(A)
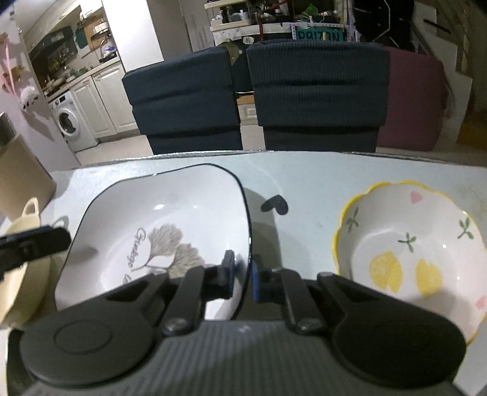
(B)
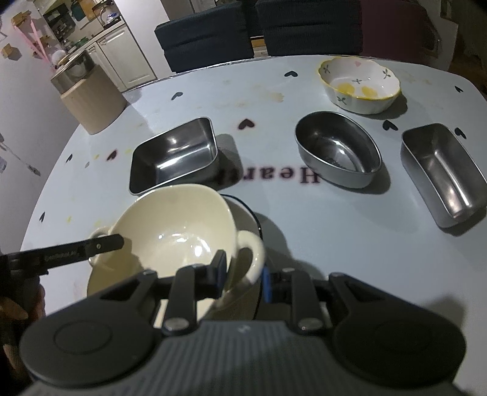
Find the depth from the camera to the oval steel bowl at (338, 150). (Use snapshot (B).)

28.8 cm

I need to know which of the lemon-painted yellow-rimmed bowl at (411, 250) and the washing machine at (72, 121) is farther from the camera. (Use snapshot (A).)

the washing machine

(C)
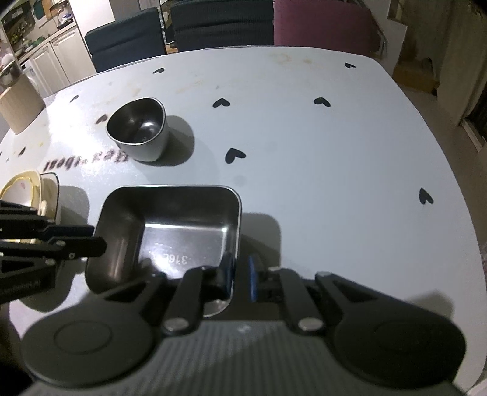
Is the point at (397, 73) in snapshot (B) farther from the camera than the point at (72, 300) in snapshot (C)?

yep

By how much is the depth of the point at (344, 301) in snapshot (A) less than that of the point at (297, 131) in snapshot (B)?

20.5 cm

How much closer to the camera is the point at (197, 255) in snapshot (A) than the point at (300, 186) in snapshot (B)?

8.7 cm

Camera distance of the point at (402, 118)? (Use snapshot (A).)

129.8 cm

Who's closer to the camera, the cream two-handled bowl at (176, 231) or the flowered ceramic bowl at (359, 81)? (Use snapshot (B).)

the cream two-handled bowl

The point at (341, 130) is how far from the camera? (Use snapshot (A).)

66.1 cm

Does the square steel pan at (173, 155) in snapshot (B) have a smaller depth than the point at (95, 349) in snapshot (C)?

nope

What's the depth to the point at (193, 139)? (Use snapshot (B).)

34.9 cm

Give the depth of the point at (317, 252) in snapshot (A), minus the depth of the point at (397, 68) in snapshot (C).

-138.7 cm

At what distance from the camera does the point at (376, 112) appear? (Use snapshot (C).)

31.7 cm

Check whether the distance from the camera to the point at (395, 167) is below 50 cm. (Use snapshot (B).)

yep

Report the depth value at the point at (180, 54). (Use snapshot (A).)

169.1 cm

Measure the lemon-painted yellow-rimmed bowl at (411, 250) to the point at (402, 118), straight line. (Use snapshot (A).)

166.2 cm

